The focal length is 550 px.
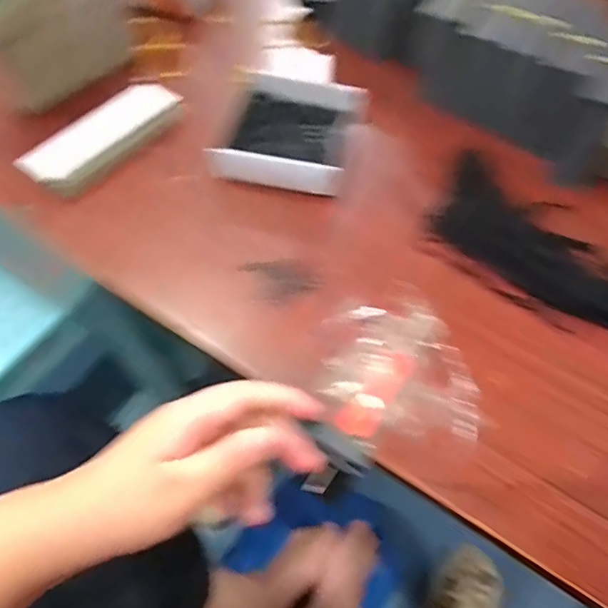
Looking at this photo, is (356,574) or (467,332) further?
(356,574)

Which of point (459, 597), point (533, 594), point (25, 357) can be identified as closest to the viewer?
point (25, 357)

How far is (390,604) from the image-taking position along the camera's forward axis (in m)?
0.914

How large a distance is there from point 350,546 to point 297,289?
1.666ft

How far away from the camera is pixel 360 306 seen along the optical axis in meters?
0.393

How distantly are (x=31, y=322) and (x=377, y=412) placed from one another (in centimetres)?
50.9

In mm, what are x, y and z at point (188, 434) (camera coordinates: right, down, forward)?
(-59, 67, 279)

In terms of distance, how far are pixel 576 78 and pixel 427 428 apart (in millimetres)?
308

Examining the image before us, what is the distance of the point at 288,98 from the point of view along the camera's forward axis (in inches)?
18.77

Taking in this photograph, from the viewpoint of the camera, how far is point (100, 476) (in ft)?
0.903

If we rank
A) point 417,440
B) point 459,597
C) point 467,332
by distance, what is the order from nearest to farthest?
point 417,440
point 467,332
point 459,597

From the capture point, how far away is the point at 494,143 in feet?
1.564

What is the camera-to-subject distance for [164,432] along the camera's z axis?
27.9 cm

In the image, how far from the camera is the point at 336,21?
0.552 m

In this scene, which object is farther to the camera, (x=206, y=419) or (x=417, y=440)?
(x=417, y=440)

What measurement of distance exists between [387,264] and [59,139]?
0.280m

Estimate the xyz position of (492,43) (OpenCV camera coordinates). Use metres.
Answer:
(0.156, -0.215, 0.454)

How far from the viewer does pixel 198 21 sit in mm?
567

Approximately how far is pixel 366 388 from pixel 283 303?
8.9cm

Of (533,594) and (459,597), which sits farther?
(533,594)

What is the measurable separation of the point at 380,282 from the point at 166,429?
0.634 ft

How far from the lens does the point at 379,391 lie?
14.11 inches

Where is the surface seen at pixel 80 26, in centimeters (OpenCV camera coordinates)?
(-19.7, -24.5, 48.4)
